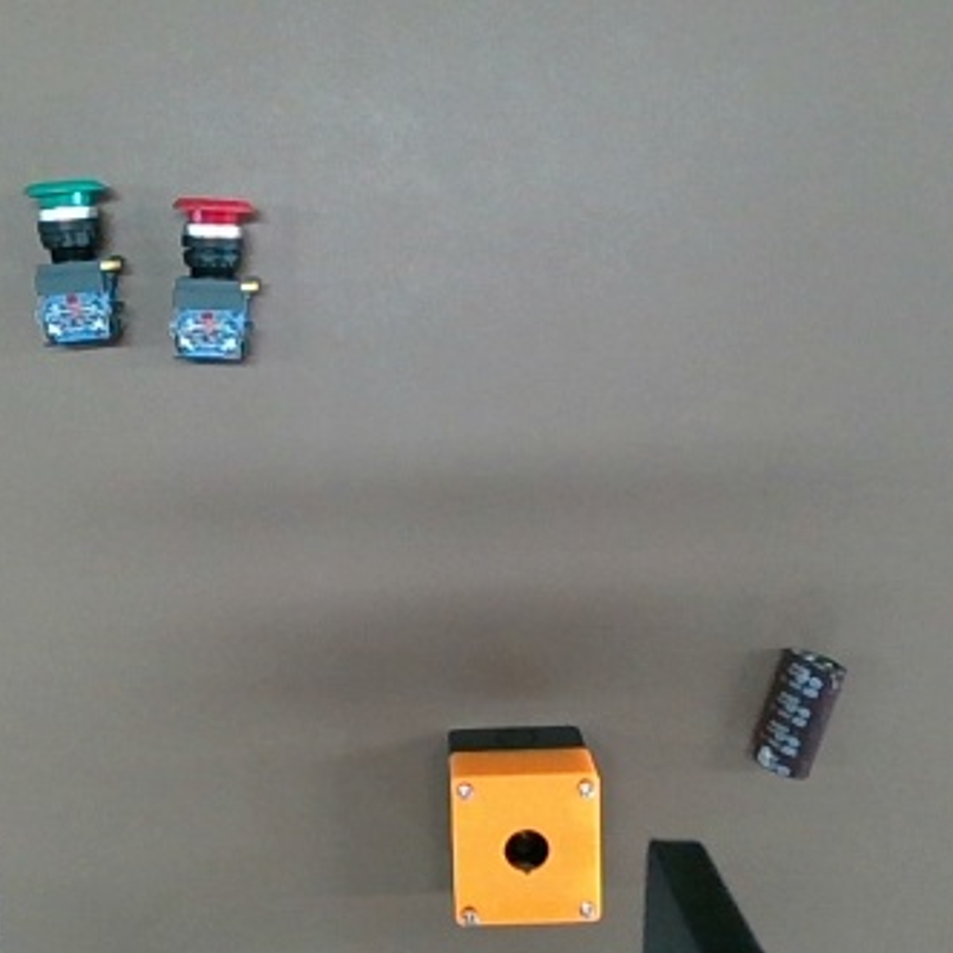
**Question:** quick check: the red button @ [216, 285] left or right of the tool tip
**Answer:** left

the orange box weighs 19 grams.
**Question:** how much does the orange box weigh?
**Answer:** the orange box weighs 19 grams.

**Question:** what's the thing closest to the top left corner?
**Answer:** a green push button switch

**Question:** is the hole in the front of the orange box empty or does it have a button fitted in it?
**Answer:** empty

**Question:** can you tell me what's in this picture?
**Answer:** a grey surface with a green and a red push button switch at the upper left, an orange and black box with a hole in it near the bottom, a dark cylindrical capacitor at the right, and a black gripper finger poking in at the bottom edge.

